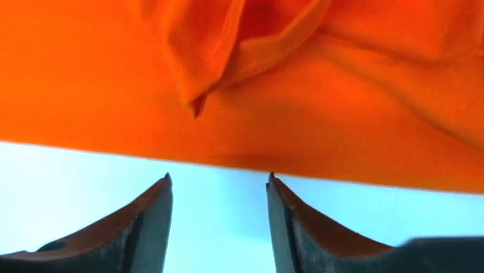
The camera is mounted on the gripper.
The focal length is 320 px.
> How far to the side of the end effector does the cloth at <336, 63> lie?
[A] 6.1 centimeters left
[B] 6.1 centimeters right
[B] 6.1 centimeters right
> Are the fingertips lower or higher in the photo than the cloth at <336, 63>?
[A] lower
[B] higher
[A] lower
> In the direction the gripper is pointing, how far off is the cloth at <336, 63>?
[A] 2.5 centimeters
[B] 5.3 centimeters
[B] 5.3 centimeters
